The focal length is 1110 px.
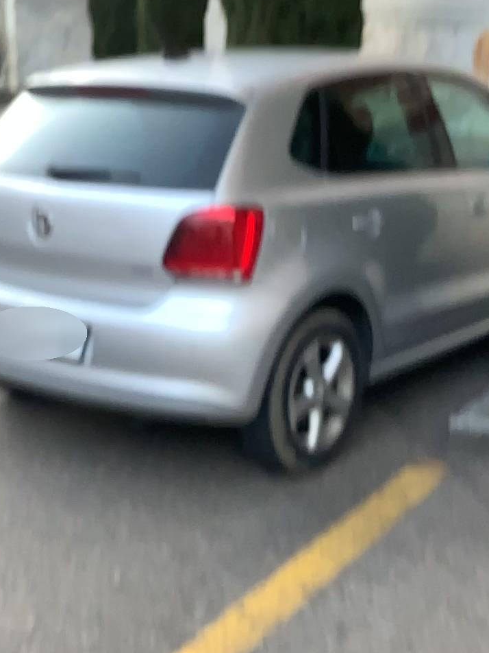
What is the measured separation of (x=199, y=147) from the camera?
369 centimetres

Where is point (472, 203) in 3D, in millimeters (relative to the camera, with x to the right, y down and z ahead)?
(943, -508, 4635)

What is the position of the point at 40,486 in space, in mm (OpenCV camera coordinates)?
(-704, 551, 3786)

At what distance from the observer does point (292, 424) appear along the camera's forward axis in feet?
12.3

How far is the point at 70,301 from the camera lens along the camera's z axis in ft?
12.2

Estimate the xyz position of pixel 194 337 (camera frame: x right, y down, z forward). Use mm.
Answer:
(-159, 35, 3508)

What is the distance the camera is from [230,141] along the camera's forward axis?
12.0 ft

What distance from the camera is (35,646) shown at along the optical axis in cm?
281

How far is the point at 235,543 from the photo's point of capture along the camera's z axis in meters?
3.38

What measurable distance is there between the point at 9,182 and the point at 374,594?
190 cm

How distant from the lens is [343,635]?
2.86 metres

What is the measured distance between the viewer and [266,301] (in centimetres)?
359

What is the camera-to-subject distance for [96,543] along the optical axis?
3378 millimetres
